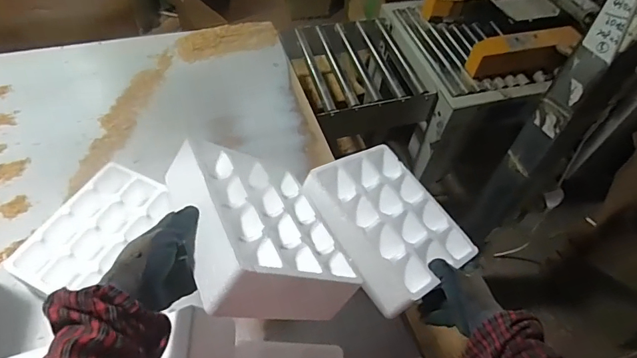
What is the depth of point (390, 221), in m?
0.642
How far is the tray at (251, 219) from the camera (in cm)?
52.9
